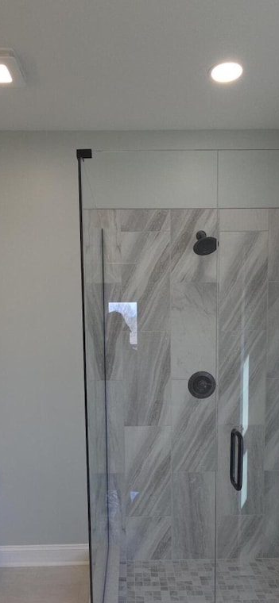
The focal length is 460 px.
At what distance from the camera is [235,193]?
8.71ft

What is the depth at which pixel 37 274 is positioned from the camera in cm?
278

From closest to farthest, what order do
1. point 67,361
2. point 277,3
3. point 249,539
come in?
point 277,3, point 249,539, point 67,361

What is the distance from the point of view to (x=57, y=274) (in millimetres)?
2786

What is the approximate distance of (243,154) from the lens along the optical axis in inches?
102

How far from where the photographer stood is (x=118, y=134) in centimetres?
282

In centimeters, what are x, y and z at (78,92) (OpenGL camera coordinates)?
(-29, 95, -238)

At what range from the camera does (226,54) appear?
211 cm

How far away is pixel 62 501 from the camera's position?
8.83 feet

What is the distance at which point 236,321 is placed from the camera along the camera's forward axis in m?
2.46

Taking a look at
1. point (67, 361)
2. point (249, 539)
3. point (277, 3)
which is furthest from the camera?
point (67, 361)

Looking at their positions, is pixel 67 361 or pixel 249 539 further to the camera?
pixel 67 361

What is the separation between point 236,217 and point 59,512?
202cm

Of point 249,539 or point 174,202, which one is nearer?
point 249,539

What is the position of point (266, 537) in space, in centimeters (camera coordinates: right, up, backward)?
(69, -127, -230)

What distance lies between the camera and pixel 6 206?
9.19ft

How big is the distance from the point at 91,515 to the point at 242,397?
1.03 metres

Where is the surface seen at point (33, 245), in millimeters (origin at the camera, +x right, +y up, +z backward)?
(-618, 301, -2793)

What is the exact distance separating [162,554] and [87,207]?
6.26 ft

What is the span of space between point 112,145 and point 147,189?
1.07ft

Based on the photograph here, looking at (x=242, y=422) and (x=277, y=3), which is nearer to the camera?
(x=277, y=3)

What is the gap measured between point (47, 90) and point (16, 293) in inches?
41.5

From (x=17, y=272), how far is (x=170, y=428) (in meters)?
1.27
